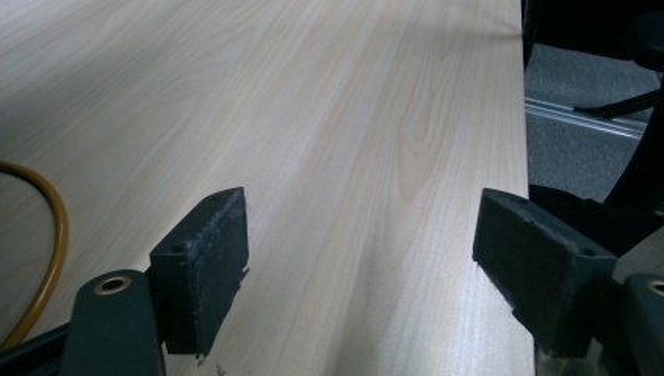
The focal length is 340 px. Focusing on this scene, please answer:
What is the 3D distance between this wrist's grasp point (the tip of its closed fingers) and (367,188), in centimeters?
9.0

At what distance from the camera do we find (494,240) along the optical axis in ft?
0.31

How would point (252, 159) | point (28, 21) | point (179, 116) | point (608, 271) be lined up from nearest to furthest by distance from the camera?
point (608, 271), point (252, 159), point (179, 116), point (28, 21)

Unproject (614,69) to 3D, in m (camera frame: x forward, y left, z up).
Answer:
(1.416, -1.185, 0.498)

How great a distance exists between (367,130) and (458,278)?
0.367 ft

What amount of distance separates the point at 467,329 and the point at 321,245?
8.0 cm

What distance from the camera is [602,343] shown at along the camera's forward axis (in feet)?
0.22

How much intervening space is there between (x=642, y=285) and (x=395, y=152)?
164 millimetres

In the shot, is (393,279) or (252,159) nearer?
(393,279)

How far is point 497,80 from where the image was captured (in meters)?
0.27

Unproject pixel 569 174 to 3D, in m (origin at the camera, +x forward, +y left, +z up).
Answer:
(1.068, -0.750, 0.043)

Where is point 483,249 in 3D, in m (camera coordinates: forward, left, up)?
(0.102, -0.045, -0.019)

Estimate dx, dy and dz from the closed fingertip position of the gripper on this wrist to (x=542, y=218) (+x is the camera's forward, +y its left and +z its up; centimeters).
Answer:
(-3.2, -4.1, 0.0)

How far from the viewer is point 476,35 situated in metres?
0.32

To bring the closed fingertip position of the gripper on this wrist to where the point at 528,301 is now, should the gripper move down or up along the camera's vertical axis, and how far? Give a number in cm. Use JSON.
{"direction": "down", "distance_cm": 2.0}

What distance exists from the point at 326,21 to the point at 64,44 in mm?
224

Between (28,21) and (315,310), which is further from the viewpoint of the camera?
(28,21)

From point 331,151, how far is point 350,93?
6.1 centimetres

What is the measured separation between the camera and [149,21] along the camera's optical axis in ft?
1.01

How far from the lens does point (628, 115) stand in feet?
4.08

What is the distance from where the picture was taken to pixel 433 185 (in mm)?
205

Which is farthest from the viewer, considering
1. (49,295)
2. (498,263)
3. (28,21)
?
(28,21)

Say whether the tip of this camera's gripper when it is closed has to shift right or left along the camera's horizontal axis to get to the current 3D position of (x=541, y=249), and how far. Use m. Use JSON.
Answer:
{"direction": "right", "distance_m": 0.038}

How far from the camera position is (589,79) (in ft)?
4.49

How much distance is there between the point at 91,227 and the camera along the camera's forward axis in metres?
0.18

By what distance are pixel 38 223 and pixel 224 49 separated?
18.5cm
